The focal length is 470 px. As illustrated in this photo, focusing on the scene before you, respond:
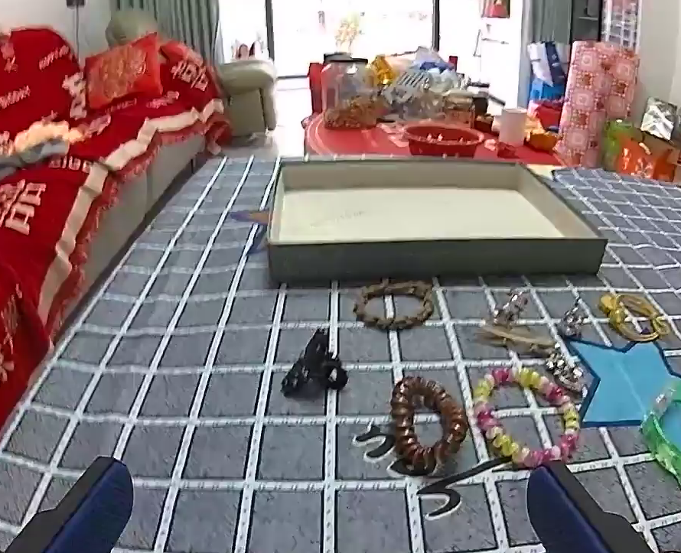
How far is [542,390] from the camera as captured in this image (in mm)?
259

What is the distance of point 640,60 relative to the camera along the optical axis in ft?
7.23

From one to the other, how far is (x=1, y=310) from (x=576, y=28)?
3720 mm

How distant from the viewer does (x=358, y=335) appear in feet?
1.02

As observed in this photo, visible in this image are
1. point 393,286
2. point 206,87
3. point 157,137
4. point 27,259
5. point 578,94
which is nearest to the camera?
point 393,286

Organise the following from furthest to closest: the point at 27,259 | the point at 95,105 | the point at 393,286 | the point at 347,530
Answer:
the point at 95,105 > the point at 27,259 > the point at 393,286 > the point at 347,530

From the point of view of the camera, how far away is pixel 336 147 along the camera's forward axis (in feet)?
3.76

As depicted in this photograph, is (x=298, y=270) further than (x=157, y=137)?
No

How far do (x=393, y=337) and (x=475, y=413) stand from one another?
82 millimetres

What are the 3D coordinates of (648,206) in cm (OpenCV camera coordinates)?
(41.9, -10.6, 54.3)

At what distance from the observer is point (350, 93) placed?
1461 millimetres

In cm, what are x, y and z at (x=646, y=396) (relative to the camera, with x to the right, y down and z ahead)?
(19.8, 7.2, 25.1)

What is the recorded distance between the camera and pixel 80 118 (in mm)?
1806

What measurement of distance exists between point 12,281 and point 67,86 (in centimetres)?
151.5

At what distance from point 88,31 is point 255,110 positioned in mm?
1358

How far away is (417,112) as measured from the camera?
4.567 ft

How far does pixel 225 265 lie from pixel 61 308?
2.500ft

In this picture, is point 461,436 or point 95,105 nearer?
point 461,436

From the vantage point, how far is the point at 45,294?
0.87 meters

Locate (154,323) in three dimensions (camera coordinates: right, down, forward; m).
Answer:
(-0.137, 0.033, 0.328)

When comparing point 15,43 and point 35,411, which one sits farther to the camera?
point 15,43

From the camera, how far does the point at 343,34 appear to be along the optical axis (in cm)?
432.0

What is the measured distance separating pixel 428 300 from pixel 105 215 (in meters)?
1.08
